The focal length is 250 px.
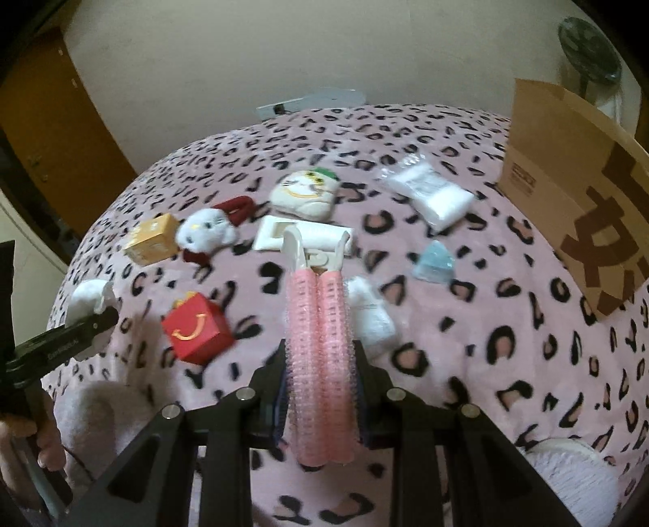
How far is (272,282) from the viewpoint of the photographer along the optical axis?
250 mm

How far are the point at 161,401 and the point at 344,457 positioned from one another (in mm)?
231

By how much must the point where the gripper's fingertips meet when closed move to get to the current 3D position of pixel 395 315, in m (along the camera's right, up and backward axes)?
(0.064, 0.007, -0.076)

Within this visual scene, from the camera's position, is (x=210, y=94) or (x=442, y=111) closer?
(x=442, y=111)

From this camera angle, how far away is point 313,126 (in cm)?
46.8

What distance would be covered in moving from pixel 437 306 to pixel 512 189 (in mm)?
199

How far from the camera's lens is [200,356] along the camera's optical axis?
0.20 meters

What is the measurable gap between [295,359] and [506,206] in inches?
12.26

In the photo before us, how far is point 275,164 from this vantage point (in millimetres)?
372

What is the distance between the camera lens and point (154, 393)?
213 mm

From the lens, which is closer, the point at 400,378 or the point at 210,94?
the point at 400,378

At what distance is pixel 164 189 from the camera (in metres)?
0.46

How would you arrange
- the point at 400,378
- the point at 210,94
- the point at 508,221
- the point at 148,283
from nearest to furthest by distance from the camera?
the point at 400,378 → the point at 508,221 → the point at 148,283 → the point at 210,94

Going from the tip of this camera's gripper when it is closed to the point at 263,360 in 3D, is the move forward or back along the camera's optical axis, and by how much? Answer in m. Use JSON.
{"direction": "forward", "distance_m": 0.078}

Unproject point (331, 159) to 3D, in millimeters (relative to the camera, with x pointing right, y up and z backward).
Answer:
(19, 186, -352)

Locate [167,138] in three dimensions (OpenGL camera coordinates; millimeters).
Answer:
(-974, 915, -1194)

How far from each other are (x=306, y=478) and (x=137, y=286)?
330mm

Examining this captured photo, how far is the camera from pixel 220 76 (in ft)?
2.89

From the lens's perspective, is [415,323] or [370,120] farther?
[370,120]

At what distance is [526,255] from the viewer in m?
0.20

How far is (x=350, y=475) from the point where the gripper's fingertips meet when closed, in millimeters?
113

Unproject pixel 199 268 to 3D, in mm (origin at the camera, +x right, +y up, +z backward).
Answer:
(-146, 15, -283)

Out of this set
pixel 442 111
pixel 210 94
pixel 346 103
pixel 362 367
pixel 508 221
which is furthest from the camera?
pixel 210 94

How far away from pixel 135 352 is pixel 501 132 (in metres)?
0.74

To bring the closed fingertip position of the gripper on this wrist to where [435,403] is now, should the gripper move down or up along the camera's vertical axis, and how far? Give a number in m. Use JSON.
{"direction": "down", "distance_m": 0.059}

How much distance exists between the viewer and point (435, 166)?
0.976ft

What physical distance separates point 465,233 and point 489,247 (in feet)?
0.10
